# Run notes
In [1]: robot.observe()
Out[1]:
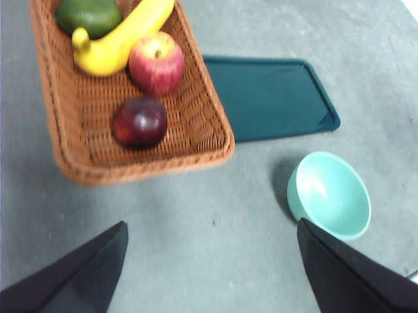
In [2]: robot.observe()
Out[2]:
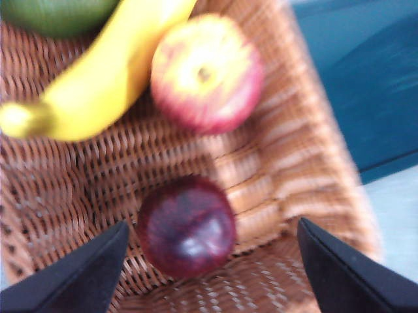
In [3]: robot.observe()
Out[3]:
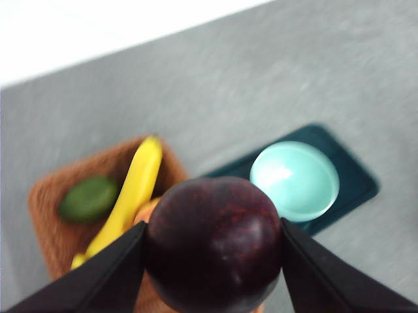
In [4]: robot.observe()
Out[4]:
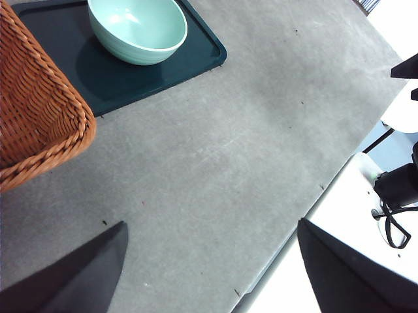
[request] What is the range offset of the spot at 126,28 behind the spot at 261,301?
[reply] It's 79mm farther away.
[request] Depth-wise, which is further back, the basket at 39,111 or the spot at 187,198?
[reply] The spot at 187,198, it's more distant.
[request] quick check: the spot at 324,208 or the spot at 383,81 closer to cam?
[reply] The spot at 324,208 is closer to the camera.
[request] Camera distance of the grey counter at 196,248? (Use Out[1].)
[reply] Estimated at 351mm.
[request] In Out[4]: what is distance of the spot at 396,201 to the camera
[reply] 481mm.
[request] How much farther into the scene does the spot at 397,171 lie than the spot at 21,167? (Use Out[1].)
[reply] The gap is 244mm.
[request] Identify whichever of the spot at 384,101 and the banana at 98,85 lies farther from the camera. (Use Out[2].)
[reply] The spot at 384,101 is farther.
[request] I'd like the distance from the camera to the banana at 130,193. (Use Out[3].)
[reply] That's 392mm.
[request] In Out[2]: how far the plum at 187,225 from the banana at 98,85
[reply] It comes to 93mm.
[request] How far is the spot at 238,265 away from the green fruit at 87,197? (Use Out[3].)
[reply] About 343mm.
